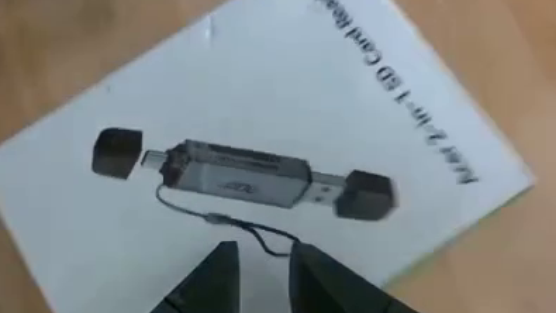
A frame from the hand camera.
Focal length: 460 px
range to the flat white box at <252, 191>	4.4 inches
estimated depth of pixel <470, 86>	5.5 inches
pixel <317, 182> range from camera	4.4 inches
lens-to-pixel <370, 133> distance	4.6 inches
